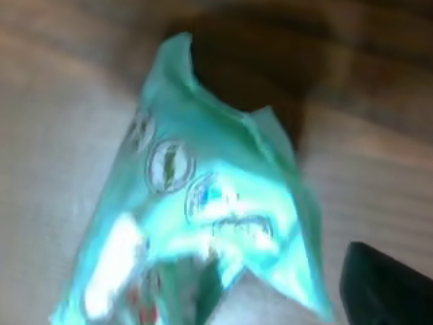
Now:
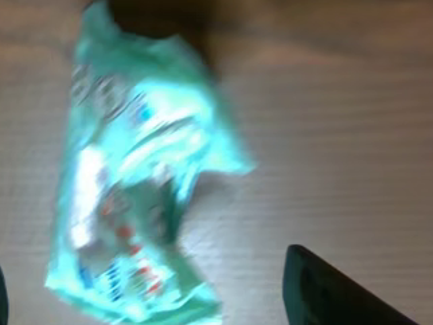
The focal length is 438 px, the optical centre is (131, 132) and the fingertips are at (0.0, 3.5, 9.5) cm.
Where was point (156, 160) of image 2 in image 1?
[206, 245]
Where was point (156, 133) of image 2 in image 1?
[217, 223]
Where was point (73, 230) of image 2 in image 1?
[89, 295]
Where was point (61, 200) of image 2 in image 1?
[84, 255]
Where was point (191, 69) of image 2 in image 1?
[286, 158]
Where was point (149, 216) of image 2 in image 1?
[181, 295]
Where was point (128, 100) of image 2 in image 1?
[192, 176]
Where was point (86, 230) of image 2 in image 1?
[103, 298]
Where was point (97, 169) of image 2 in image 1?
[134, 244]
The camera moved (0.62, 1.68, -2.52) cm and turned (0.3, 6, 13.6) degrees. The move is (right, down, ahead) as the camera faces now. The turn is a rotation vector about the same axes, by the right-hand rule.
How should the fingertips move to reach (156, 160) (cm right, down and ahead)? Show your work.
In image 1: (206, 245)
Lens distortion: small
With the camera's turn undone = (206, 245) rotated by (-0.3, -6, -13.6) degrees = (184, 231)
Shift in y = 231 - 160 = 71 px
Pixels from centre = 231 - 132 = 99 px
Depth = (focal length * move down - pixels from centre * move ahead) / shift = (438 * 1.68 - 99 * (-2.52)) / 71 = (735.84 - (-249.48)) / 71 = 985.32 / 71 = 13.9 cm
Right of the camera = (x - centre x) * depth / focal length = (156 - 131) * 13.9 / 438 = 0.8 cm
Down from the camera = (y - centre y) * depth / focal length = (160 - 132) * 13.9 / 438 = 0.9 cm
Offset = (right, down, depth) - fingertips = (0.8, 0.9, 13.9) - (0.0, 3.5, 9.5) = (0.8, -2.6, 4.4) cm
Between the fingers? no
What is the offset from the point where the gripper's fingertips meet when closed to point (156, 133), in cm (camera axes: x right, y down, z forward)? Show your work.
In image 1: (217, 223)
Lens distortion: small
With the camera's turn undone = (217, 223) rotated by (-0.3, -6, -13.6) degrees = (189, 207)
Shift in y = 207 - 133 = 74 px
Pixels from centre = 207 - 132 = 75 px
Depth = (focal length * move down - pixels from centre * move ahead) / shift = (438 * 1.68 - 75 * (-2.52)) / 74 = (735.84 - (-189)) / 74 = 924.84 / 74 = 12.5 cm
Right of the camera = (x - centre x) * depth / focal length = (156 - 131) * 12.5 / 438 = 0.7 cm
Down from the camera = (y - centre y) * depth / focal length = (133 - 132) * 12.5 / 438 = 0.0 cm
Offset = (right, down, depth) - fingertips = (0.7, 0.0, 12.5) - (0.0, 3.5, 9.5) = (0.7, -3.5, 3.0) cm
Between the fingers? no
